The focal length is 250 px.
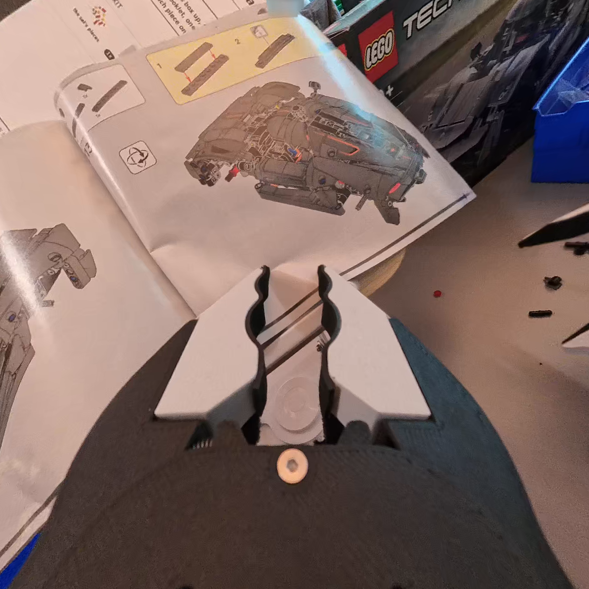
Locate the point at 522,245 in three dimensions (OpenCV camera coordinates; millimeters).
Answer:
(169, -36, 183)

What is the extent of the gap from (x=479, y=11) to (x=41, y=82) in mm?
401

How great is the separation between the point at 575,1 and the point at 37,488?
658 millimetres

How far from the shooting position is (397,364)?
2.96 inches

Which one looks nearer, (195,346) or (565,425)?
(195,346)

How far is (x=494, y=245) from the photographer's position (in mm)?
317

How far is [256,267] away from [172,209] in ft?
0.193

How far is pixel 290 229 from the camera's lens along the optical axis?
0.460 ft

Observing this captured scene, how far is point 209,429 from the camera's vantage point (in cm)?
6.3

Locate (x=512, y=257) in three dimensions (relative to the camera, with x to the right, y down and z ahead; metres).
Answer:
(0.262, -0.044, 0.297)

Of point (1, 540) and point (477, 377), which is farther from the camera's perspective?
point (477, 377)

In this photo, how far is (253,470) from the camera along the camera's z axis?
0.049 metres

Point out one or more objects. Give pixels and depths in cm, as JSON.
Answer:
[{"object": "open glossy instruction booklet", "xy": [223, 223], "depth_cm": 13.9}, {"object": "blue plastic bin", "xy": [561, 143], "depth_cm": 29.3}, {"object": "dark lego box", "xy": [462, 79], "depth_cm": 28.6}]

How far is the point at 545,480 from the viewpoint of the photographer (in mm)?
185

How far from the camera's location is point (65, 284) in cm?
12.6

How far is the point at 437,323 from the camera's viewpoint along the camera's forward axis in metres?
0.290

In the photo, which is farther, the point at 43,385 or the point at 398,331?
the point at 43,385

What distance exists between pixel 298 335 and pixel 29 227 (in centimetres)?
15.7
